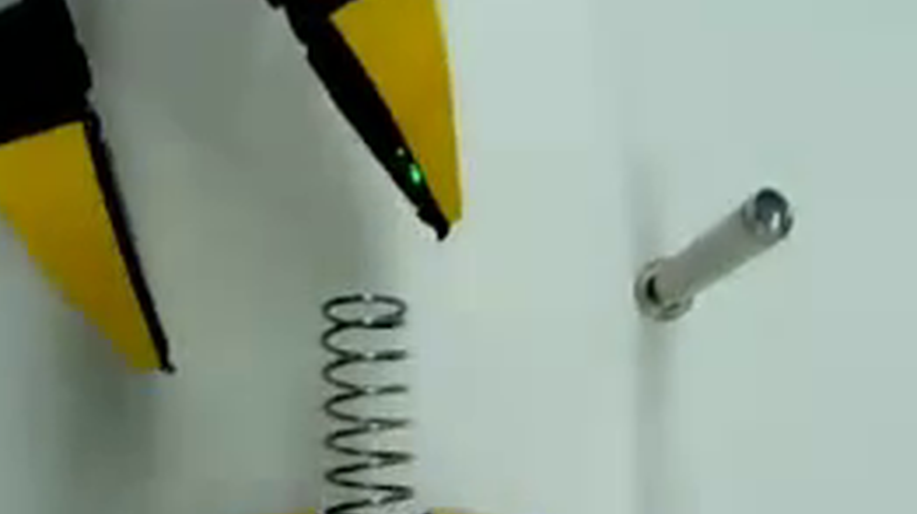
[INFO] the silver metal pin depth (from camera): 17 cm.
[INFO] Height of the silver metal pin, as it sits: 6 cm.
